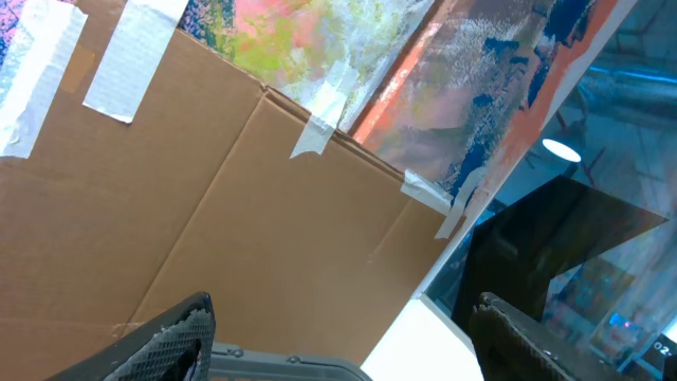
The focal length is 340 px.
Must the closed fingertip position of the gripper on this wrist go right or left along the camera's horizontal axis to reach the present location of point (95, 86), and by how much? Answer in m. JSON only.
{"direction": "left", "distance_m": 0.263}

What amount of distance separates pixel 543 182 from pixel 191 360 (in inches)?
35.92

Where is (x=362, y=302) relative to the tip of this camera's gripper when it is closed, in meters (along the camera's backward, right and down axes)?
(-0.686, 0.049, 0.219)

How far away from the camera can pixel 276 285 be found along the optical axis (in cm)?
62.7

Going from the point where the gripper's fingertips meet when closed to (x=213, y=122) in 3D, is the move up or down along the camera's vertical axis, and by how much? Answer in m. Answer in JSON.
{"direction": "up", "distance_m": 0.123}

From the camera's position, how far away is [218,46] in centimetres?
41.6

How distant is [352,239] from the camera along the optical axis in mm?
674

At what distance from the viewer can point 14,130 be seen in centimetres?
35.0

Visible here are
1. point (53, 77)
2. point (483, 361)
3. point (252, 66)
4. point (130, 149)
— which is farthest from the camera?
point (252, 66)

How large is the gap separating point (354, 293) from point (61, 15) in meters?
0.653

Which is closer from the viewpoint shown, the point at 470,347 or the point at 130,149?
the point at 130,149

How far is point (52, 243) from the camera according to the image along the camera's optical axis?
41.2cm

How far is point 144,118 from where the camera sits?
15.88 inches

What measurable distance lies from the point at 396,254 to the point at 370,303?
0.136 metres

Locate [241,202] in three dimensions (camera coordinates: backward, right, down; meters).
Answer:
(-0.519, -0.150, 0.018)

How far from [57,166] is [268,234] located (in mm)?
290

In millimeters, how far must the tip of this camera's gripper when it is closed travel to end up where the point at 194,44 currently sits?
402

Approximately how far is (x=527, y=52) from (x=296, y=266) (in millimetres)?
626

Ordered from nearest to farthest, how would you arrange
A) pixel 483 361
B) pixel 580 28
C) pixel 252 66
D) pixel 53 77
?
pixel 483 361 < pixel 53 77 < pixel 252 66 < pixel 580 28

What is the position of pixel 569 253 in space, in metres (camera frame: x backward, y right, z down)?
(-0.722, 0.485, 0.133)

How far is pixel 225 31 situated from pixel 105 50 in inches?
5.11

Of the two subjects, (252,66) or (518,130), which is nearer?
(252,66)

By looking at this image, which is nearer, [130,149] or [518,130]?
[130,149]

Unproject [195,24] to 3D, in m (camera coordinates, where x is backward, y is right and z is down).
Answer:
(-0.394, -0.168, -0.192)

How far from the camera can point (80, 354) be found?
1.627ft

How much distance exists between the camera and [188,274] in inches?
20.76

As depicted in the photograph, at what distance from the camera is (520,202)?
2.787ft
